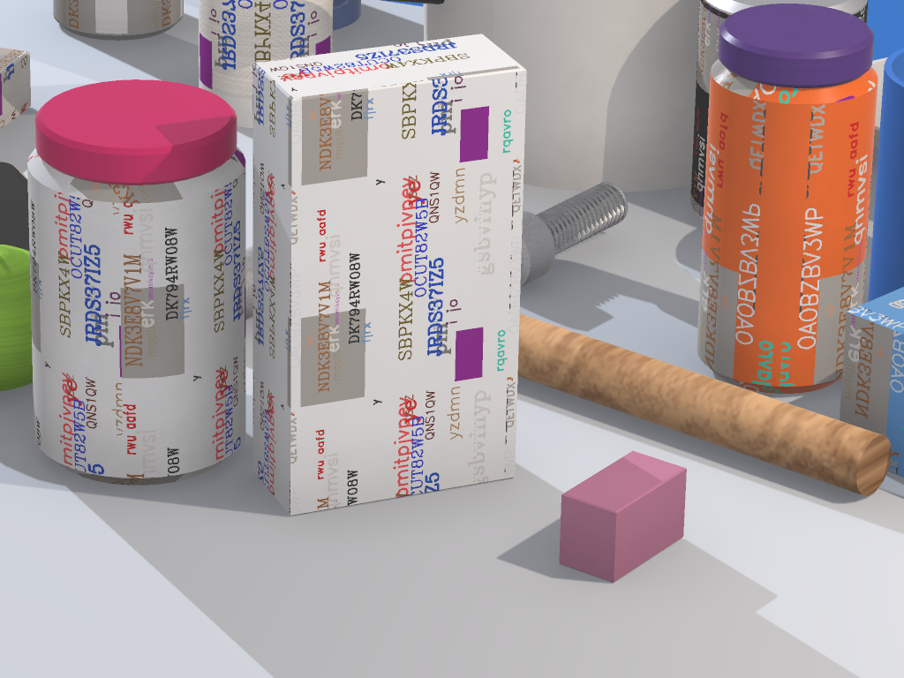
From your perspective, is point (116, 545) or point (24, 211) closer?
point (116, 545)

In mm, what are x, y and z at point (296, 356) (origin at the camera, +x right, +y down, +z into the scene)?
(-59, 6, 1507)

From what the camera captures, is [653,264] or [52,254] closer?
[52,254]

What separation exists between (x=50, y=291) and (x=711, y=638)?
28.9cm

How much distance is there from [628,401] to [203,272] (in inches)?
7.56

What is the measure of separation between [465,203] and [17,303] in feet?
0.668

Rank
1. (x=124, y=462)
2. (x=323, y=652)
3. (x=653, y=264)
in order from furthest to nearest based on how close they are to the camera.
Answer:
(x=653, y=264) > (x=124, y=462) > (x=323, y=652)

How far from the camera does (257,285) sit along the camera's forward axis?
1.531 m

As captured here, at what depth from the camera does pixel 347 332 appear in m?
1.512

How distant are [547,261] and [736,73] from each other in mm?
169

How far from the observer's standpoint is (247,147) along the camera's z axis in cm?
188.3

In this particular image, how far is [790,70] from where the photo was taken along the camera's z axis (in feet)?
5.196

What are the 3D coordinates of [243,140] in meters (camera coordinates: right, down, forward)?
(-0.098, -0.093, 1.891)

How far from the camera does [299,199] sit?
148.2 cm

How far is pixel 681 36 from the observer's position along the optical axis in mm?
1815

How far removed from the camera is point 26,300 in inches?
63.11

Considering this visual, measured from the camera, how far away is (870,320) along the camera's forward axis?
5.133 ft
